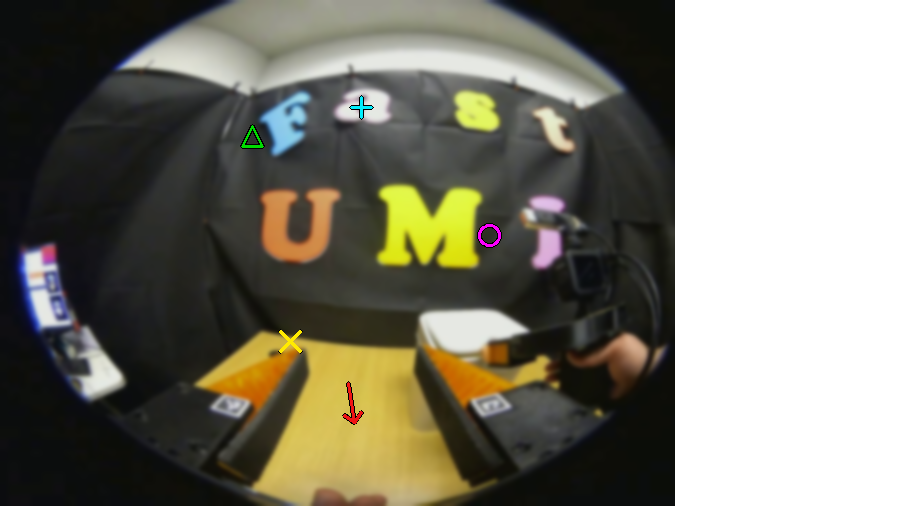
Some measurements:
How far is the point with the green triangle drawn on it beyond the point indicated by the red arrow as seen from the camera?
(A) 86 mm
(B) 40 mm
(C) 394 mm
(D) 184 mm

(C)

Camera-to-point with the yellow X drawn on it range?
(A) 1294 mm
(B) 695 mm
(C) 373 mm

(B)

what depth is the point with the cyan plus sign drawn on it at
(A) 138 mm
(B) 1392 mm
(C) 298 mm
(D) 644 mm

(D)

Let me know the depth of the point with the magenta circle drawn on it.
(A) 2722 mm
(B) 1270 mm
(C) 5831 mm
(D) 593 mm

(D)

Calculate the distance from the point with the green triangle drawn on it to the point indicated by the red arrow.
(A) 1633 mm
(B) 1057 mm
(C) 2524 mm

(B)

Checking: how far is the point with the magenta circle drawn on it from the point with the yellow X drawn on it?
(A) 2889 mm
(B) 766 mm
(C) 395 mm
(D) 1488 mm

(B)

